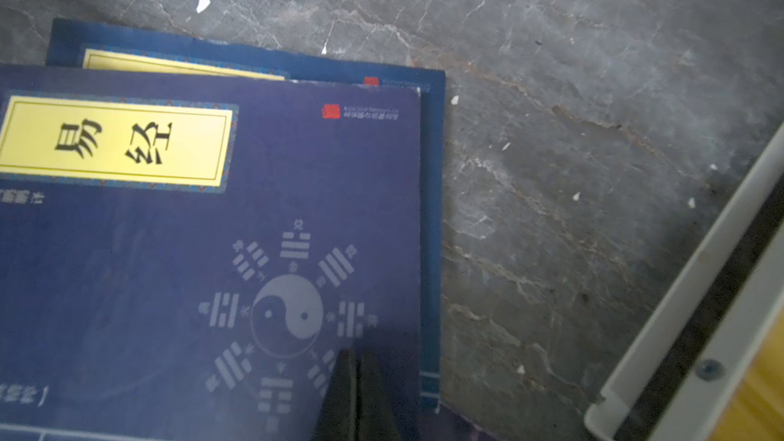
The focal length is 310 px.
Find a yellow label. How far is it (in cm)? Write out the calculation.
Pixel: (82, 139)
Edges: (107, 179), (112, 102)
Size in the image = √((112 − 107)² + (179 − 102)²) = 77 px
True size ≈ 3.0 cm
Depth = focal length × true size / size in the image = 310 × 3.0 / 77 = 12.1 cm
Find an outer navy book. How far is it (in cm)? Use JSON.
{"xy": [178, 226], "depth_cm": 11.3}
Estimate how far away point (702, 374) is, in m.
0.106
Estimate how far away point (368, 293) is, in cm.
10.7
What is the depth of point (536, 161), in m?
0.153
